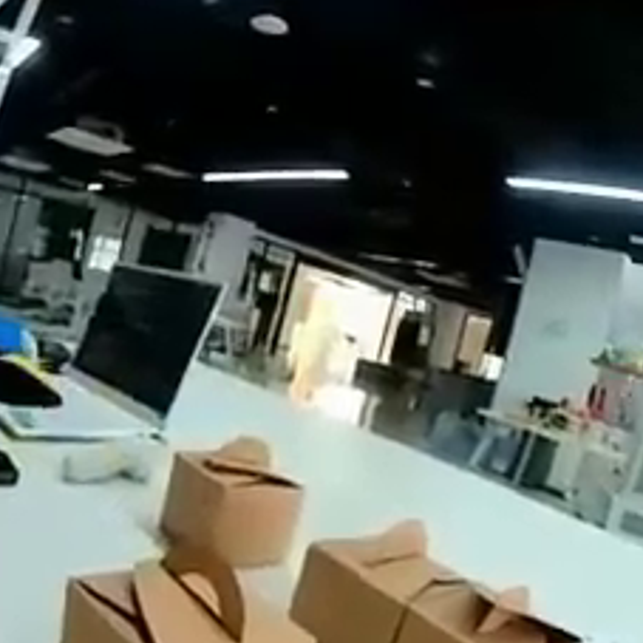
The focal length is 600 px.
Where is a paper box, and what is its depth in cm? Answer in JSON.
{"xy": [233, 508], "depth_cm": 51.7}
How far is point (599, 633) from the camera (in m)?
0.555
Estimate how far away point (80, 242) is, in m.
5.415
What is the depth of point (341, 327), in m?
5.318
